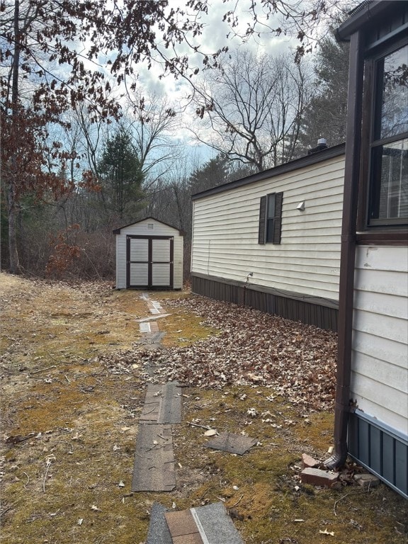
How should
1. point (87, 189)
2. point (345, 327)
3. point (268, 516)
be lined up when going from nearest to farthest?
point (268, 516), point (345, 327), point (87, 189)

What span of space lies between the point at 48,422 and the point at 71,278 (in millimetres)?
15599

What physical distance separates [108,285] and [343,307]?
49.8 feet

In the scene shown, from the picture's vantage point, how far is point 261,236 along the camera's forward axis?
9.90 metres

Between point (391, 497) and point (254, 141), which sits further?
point (254, 141)

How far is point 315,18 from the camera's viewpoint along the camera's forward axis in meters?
3.60

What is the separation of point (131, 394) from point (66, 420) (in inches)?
35.9

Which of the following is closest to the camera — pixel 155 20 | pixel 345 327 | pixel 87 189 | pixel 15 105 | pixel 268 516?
pixel 268 516

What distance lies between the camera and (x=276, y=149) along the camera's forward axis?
23.5 metres

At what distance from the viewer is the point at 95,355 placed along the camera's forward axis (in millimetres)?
6301

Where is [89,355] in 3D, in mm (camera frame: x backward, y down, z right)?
(-6305, 1379, -1895)

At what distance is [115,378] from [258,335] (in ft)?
10.5

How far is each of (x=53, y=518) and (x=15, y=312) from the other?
8.55m

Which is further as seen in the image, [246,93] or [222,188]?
[246,93]

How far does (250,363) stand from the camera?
5.71 metres

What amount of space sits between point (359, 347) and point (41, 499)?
255cm

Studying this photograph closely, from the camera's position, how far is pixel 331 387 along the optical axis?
15.2 feet

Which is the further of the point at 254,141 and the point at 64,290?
the point at 254,141

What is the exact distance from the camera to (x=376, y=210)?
275cm

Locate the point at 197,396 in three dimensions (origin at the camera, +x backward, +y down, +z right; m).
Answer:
(-4.63, 1.51, -0.08)

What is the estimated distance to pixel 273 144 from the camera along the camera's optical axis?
2341cm

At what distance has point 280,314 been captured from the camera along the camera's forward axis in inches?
360

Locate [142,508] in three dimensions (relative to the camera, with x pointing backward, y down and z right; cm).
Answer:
(-261, 162, -42)
